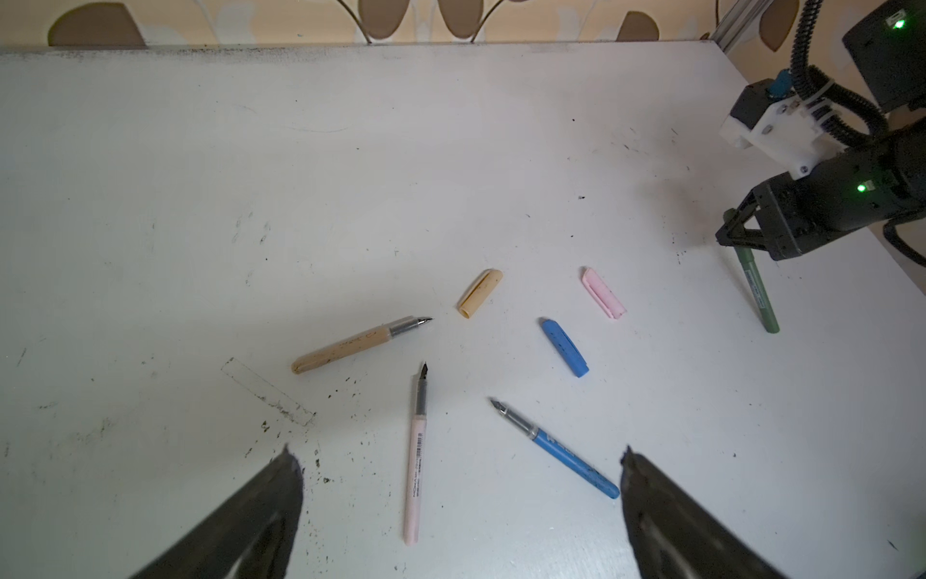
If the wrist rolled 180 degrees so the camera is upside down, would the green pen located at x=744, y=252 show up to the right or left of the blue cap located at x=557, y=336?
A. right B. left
B.
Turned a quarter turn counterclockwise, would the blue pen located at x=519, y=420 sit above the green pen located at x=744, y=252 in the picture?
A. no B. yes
A.
